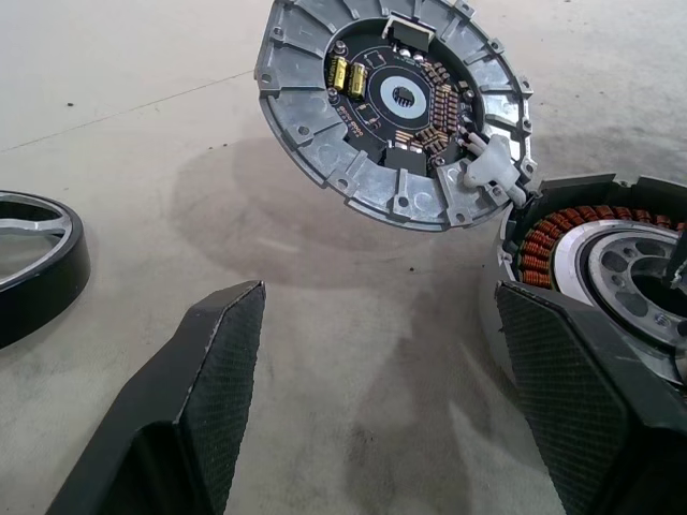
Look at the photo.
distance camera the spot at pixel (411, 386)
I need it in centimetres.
That's 11.6 cm.

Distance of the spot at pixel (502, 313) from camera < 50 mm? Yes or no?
No.

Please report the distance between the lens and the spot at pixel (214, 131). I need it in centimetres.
I'd estimate 19.4 cm.

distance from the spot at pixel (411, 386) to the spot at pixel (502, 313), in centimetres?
Around 3.2 cm.

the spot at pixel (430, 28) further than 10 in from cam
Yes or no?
No.

